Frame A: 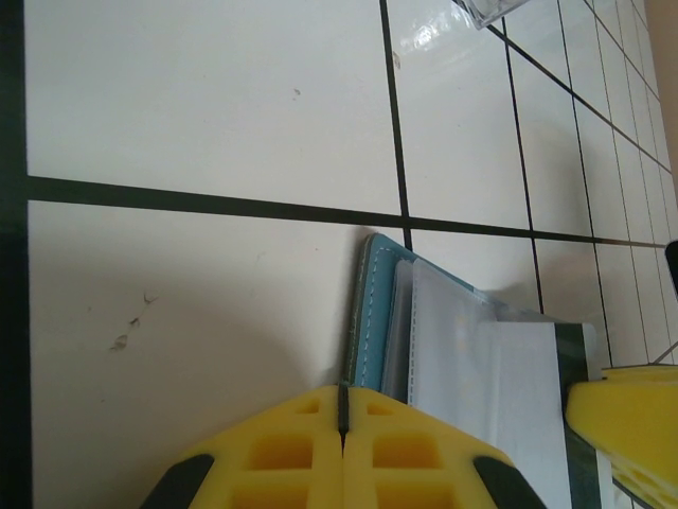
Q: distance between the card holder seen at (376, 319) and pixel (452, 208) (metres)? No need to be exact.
Straight line: 0.06 m.

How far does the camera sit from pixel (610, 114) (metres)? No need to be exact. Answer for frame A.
That's 0.35 m.

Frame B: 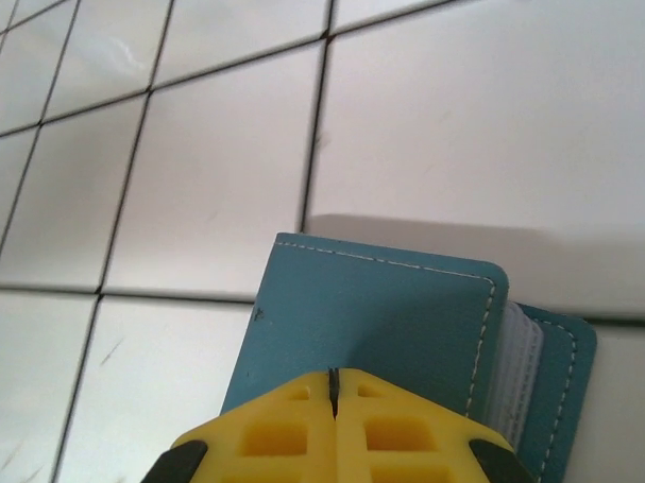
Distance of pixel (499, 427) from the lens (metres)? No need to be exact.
Depth: 0.09 m.

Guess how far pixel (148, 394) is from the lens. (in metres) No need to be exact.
Approximately 0.14 m.

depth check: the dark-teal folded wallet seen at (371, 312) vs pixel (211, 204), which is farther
pixel (211, 204)

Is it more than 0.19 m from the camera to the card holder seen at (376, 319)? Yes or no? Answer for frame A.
No

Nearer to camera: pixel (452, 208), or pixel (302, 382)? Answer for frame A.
The closer one is pixel (302, 382).

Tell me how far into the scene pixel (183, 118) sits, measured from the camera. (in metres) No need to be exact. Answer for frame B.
Pixel (183, 118) sits about 0.17 m away.

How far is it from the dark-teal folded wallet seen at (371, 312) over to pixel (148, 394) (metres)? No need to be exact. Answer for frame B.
That's roughly 0.09 m.

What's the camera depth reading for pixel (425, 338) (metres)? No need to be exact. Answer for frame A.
0.12 m.

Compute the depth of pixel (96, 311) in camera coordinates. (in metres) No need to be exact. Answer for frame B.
I'd estimate 0.16 m.

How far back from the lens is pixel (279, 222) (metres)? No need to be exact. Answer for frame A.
Around 0.10 m.

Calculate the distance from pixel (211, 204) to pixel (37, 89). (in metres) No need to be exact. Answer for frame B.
Roughly 0.17 m.

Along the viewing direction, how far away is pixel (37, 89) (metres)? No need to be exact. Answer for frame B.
I'd say 0.24 m.

